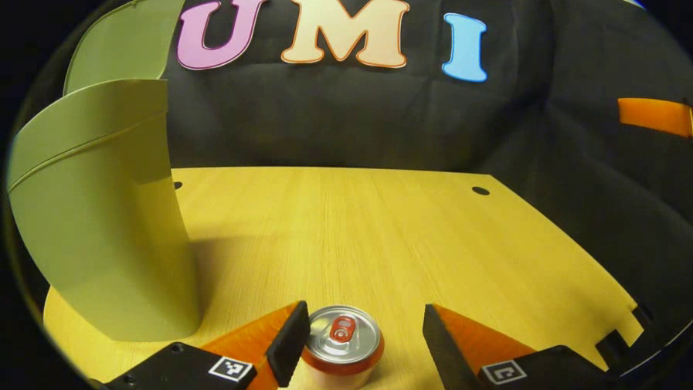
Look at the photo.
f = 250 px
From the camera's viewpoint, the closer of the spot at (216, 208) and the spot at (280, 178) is the spot at (216, 208).
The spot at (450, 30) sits 51.2 centimetres from the camera.
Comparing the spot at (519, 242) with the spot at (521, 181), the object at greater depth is the spot at (521, 181).
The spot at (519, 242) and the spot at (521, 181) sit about 42.1 centimetres from each other.
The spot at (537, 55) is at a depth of 47.9 centimetres.
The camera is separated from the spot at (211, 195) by 46.0 centimetres.
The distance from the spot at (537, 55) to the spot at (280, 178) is 90.3 centimetres.
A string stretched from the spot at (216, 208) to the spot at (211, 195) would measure 7.0 centimetres.
